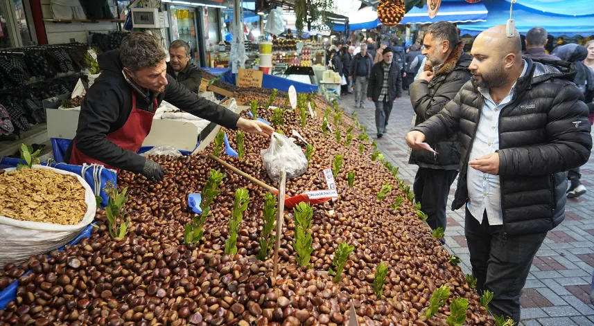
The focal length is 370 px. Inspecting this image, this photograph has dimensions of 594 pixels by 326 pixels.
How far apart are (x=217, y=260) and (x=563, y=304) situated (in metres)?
3.01

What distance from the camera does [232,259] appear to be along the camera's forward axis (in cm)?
160

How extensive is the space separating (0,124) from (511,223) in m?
5.25

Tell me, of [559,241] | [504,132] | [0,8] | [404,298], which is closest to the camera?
[404,298]

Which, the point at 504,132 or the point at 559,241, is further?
the point at 559,241

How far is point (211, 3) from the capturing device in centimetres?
782

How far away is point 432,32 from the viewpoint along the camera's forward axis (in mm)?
2896

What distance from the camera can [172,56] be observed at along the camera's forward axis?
4.39m

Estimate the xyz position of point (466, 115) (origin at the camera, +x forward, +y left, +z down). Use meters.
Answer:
(2.38, -1.10, -0.31)

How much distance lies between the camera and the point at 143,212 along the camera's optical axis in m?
2.05

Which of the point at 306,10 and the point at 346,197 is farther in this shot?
the point at 306,10

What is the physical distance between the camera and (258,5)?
417 inches

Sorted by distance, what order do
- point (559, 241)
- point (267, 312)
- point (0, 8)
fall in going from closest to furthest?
point (267, 312) < point (559, 241) < point (0, 8)

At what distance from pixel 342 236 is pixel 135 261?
1057 mm

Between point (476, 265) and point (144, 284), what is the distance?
214 centimetres

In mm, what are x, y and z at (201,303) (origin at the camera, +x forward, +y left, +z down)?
(1407, 366, 539)

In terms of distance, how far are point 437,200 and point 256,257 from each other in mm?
2122

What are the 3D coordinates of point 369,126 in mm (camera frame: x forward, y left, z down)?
(9031, -1772, -903)

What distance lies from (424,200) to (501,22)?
31.0 feet

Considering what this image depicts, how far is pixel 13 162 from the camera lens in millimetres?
2186

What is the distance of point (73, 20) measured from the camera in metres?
6.12

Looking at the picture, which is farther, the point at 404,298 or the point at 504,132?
the point at 504,132

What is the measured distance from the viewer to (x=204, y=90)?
5664mm
